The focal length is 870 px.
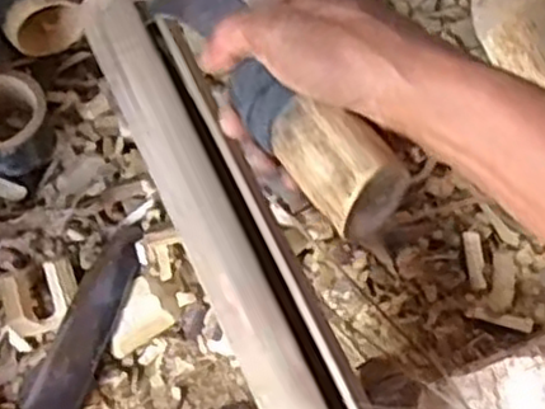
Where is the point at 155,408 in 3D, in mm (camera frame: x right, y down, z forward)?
(-75, 131, 565)

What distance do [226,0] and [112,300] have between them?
0.734 feet

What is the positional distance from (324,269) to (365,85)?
23.6 centimetres

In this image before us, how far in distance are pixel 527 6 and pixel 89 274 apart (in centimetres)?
35.2

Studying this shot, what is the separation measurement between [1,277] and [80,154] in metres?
0.108

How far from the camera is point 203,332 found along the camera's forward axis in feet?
1.881

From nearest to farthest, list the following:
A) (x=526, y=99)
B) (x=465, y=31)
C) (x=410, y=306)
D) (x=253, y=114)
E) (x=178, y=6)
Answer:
1. (x=526, y=99)
2. (x=253, y=114)
3. (x=178, y=6)
4. (x=410, y=306)
5. (x=465, y=31)

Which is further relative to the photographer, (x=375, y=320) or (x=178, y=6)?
(x=375, y=320)

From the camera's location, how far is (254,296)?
478mm

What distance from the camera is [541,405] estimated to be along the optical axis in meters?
0.494

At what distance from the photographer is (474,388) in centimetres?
50.6

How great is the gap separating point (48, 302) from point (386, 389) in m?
0.227

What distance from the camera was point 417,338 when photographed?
1.881 feet

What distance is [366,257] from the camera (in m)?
0.587

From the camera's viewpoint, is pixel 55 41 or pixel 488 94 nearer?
pixel 488 94

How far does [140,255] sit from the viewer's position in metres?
0.588

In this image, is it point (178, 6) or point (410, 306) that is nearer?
point (178, 6)

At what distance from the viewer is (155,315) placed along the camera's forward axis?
0.575m

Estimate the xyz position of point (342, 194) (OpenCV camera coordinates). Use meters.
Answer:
(0.030, -0.004, 0.374)

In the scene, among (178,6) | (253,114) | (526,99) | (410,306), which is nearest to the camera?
(526,99)

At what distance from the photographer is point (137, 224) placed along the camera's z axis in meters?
0.598

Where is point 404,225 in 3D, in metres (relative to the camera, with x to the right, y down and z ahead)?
(0.090, 0.014, 0.592)

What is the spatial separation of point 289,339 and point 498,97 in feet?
0.623
